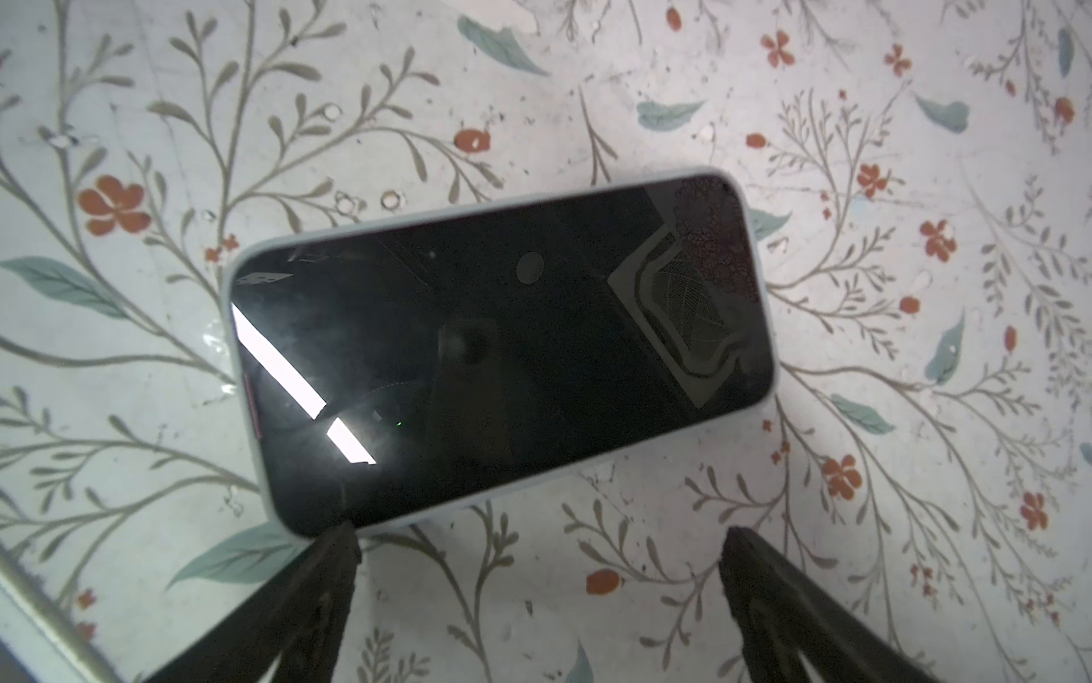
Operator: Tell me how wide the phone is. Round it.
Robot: 8 cm.
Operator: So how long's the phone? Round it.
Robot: 16 cm.
